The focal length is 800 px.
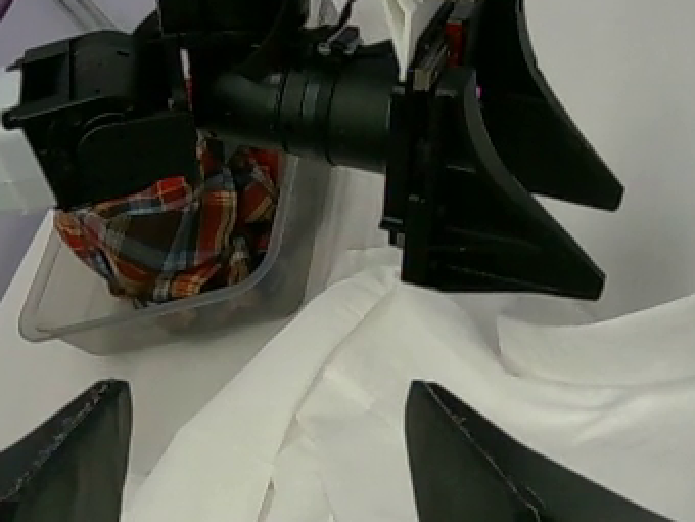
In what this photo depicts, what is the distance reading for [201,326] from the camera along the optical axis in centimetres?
70.6

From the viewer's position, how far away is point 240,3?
34.1cm

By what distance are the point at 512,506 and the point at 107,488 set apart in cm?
7.0

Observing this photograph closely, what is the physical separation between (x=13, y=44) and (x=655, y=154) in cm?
84.6

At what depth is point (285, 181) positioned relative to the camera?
2.198 feet

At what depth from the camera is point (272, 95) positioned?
1.205 ft

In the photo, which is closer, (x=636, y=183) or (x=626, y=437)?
(x=626, y=437)

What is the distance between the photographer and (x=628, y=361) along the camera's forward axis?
0.378m

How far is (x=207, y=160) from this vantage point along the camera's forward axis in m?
0.694

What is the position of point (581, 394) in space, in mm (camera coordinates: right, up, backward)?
(118, -68, -417)

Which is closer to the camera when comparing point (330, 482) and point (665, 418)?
point (665, 418)

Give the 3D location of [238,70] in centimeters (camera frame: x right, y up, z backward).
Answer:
(-5.0, 8.6, -36.5)

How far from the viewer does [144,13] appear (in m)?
1.154

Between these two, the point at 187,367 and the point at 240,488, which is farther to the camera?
the point at 187,367

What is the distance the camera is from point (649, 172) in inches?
23.64

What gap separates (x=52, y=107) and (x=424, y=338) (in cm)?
26.3

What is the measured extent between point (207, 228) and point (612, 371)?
409mm

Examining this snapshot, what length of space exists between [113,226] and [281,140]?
0.358 m

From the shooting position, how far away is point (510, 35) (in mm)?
382

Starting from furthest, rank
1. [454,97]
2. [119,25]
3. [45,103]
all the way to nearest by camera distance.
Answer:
[119,25] → [45,103] → [454,97]

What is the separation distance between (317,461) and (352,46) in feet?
0.810

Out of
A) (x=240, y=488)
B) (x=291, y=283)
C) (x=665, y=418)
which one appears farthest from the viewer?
(x=291, y=283)

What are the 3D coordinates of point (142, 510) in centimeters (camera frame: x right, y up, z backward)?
(-14.8, -17.9, -55.8)
